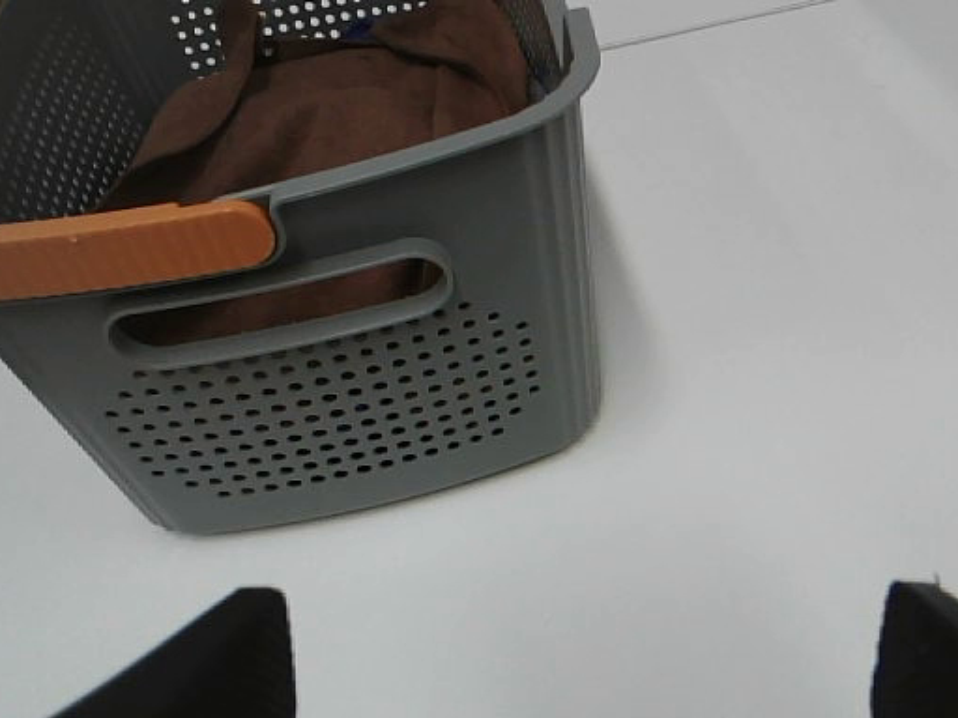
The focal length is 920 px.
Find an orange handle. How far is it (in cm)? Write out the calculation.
Location: (130, 245)
Edges: (124, 210), (134, 286)
Span in the image = √((134 - 124)² + (286 - 210)²) = 77 px
Real span ≈ 2.4 cm
Depth = focal length × real span / span in the image = 920 × 2.4 / 77 = 28.7 cm
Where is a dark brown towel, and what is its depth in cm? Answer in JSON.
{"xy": [343, 103], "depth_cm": 45.2}
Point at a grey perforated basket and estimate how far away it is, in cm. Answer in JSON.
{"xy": [343, 402], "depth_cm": 37.2}
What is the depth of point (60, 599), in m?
0.425
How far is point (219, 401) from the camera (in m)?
0.358
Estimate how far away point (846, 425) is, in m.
0.449
